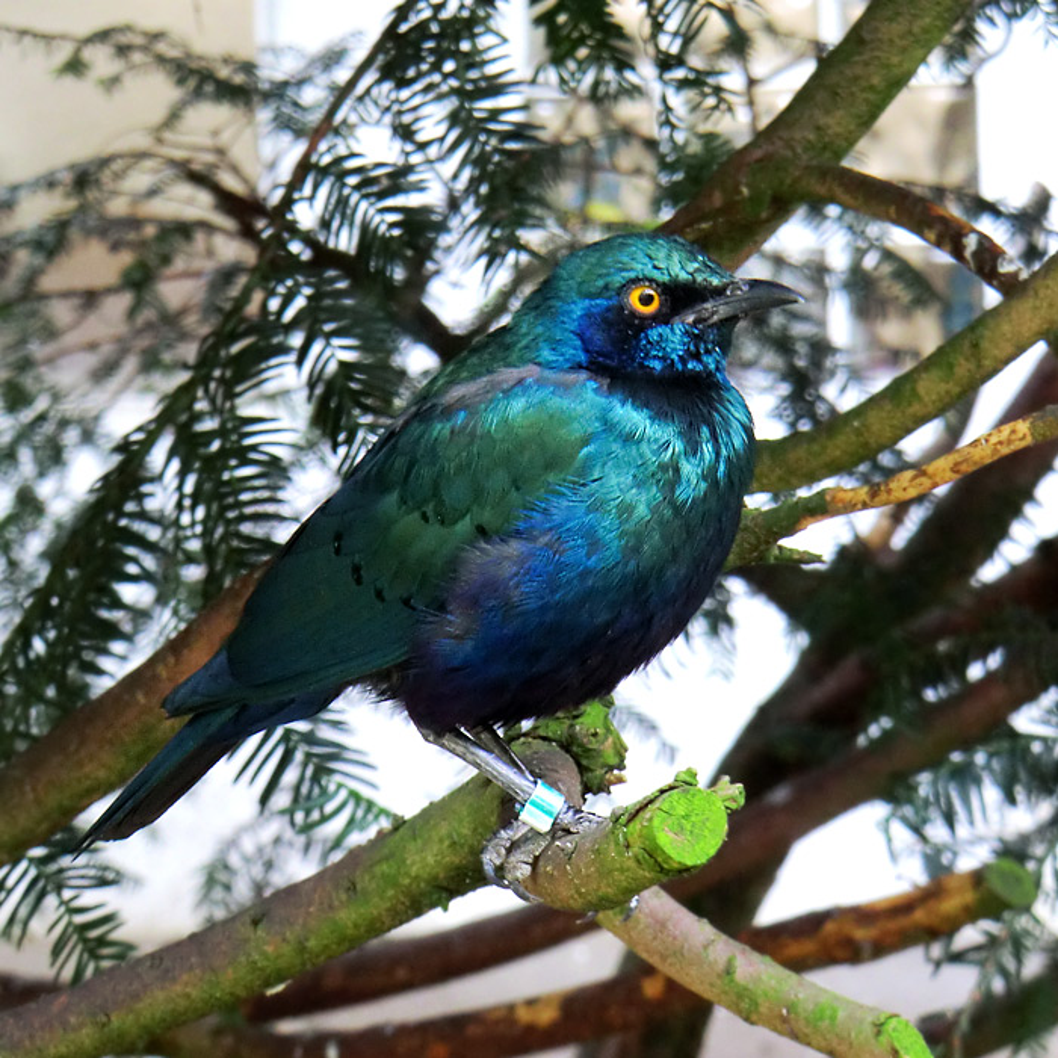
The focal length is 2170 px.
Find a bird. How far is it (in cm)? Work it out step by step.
Pixel: (505, 529)
Edge pixels: (82, 844), (783, 287)
Span in pixels = sqrt((783 - 82)^2 + (844 - 287)^2) = 895 px
Real span: about 21.0 cm
Distance = focal length * real span / span in pixels = 2170 * 21.0 / 895 = 50.9 cm
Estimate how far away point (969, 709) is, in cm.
67.9
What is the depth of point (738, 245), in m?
0.570
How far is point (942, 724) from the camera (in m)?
0.682
